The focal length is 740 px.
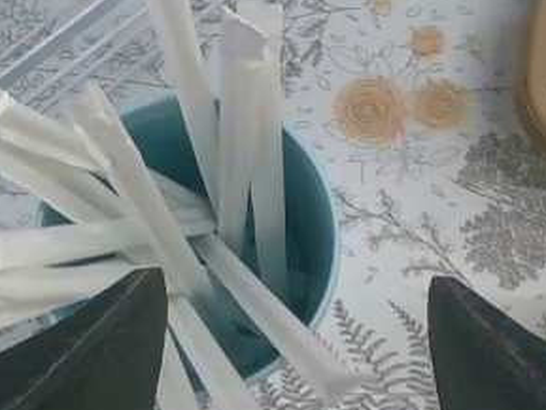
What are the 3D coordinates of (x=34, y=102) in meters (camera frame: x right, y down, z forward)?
(-0.133, -0.057, 0.419)

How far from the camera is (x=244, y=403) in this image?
23.0 centimetres

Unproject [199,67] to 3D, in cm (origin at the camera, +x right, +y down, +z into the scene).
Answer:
(-2.3, -4.4, 23.6)

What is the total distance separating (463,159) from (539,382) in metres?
0.35

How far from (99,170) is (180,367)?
0.07m

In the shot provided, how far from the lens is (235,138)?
0.845 ft

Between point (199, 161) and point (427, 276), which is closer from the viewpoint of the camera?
point (199, 161)

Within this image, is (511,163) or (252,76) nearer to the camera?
(252,76)

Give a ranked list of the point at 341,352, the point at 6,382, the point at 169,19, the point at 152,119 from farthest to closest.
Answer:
the point at 341,352 > the point at 152,119 > the point at 169,19 > the point at 6,382

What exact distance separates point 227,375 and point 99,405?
0.14 m

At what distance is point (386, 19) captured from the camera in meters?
0.44

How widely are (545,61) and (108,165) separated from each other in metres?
0.25

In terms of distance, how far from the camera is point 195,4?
433 millimetres

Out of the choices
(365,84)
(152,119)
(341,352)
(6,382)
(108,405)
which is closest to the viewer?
(6,382)

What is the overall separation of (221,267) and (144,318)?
16.9 cm

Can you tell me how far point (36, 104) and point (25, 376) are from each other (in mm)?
351

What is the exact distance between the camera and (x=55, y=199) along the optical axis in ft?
0.80

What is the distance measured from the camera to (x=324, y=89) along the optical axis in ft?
1.40

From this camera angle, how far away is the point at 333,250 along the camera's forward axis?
254 mm

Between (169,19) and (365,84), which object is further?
(365,84)

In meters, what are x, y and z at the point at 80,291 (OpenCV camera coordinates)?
(-0.062, 0.028, 0.242)

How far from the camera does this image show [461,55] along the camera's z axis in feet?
1.42

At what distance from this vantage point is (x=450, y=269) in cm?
41.1
